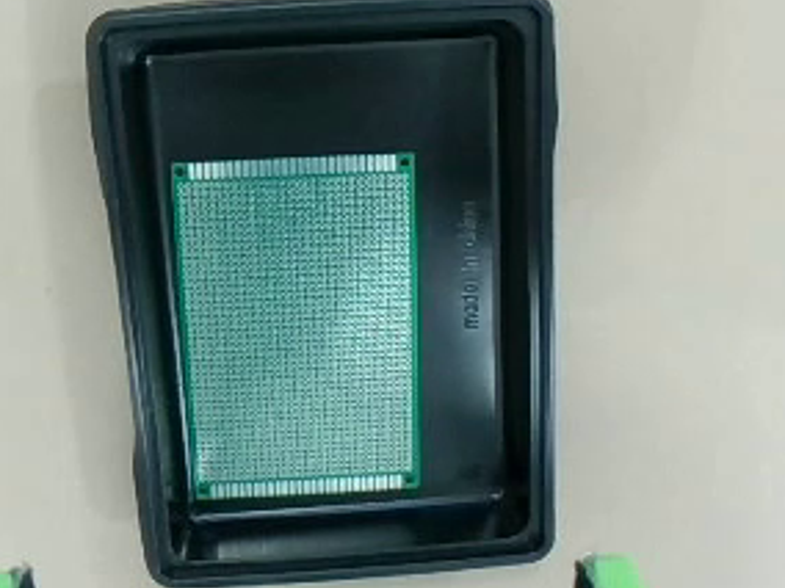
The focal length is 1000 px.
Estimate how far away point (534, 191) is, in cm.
29.6
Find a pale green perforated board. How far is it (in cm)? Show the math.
Location: (297, 249)
Edge pixels: (293, 162), (302, 493)
Size in pixels = √((302 − 293)² + (493 − 162)²) = 331 px
Physical size ≈ 11.6 cm
Depth = focal length × physical size / size in pixels = 1000 × 11.6 / 331 = 35.0 cm
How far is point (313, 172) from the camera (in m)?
0.32
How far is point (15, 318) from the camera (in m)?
0.33
